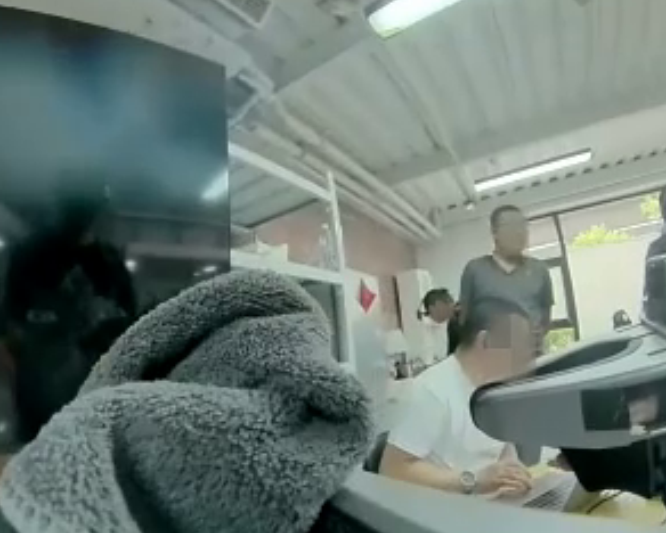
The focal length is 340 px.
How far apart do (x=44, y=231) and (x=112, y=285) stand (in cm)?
12.4

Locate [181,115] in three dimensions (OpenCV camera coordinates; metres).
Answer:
(-0.254, -0.276, 0.549)

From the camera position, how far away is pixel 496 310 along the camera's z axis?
1055 millimetres

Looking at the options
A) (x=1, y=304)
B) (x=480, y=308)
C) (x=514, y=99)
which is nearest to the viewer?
(x=1, y=304)

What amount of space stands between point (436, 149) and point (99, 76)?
3894 millimetres

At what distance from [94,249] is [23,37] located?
37.3 centimetres

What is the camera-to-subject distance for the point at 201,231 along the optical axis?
0.55 m

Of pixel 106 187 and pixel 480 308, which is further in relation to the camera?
pixel 480 308

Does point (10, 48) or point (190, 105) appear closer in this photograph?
point (10, 48)

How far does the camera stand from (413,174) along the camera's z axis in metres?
4.03

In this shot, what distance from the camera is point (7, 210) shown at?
0.32 metres

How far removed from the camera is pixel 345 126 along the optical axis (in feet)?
10.37

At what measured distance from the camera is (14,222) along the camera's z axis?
0.33 m

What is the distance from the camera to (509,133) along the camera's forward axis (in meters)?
3.61

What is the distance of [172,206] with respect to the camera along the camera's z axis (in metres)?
0.51

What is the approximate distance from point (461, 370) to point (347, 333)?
0.77 meters

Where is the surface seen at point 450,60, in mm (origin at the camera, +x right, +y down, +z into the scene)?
(968, -1575, 2562)

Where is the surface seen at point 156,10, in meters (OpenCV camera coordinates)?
(-0.701, -1.173, 1.218)

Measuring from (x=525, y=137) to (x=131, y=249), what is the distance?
13.424 ft

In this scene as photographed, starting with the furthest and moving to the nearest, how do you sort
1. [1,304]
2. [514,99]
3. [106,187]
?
[514,99] → [106,187] → [1,304]

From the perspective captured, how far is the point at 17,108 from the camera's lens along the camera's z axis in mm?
336

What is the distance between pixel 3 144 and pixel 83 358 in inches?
12.77

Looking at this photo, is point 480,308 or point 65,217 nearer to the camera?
point 65,217
